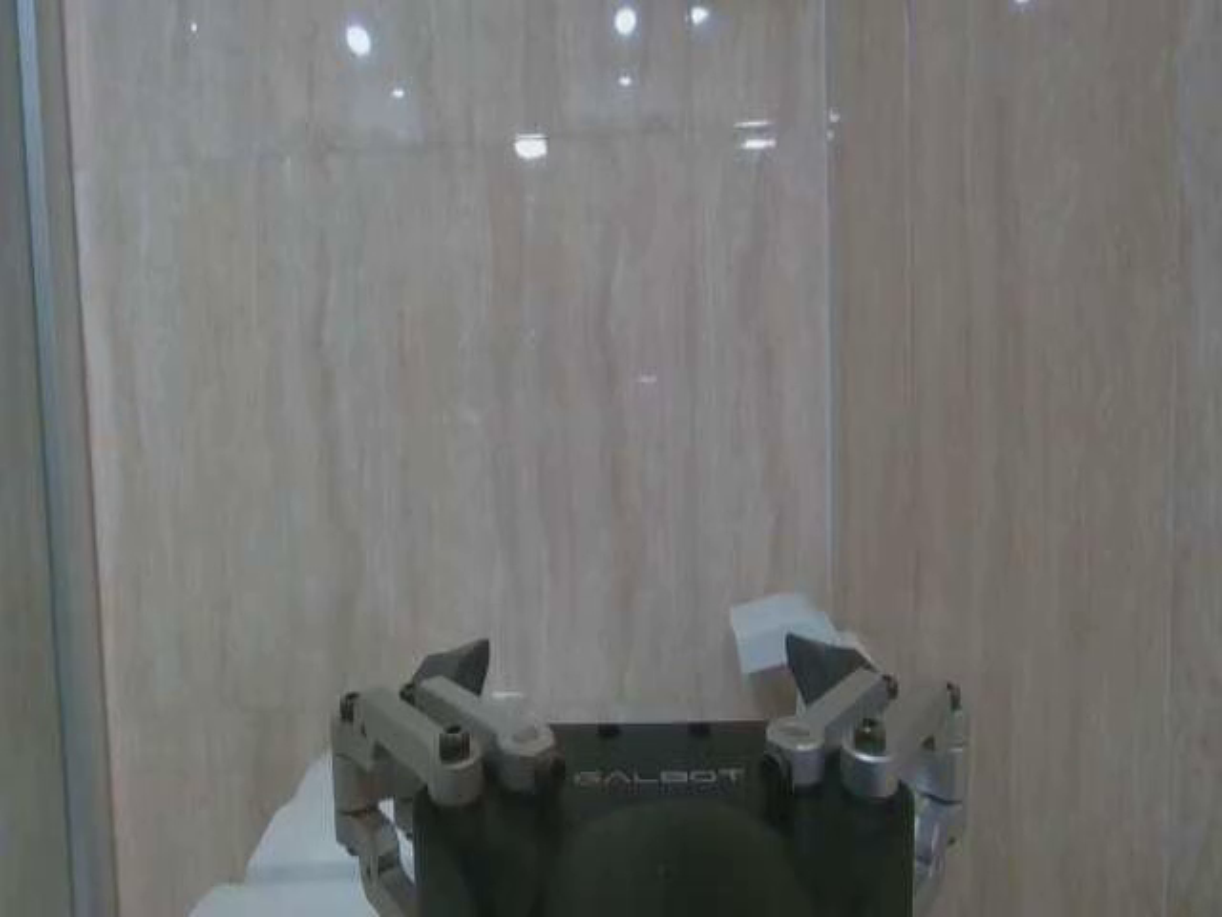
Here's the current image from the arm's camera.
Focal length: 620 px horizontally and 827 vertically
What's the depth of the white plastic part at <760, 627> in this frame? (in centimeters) 73.8
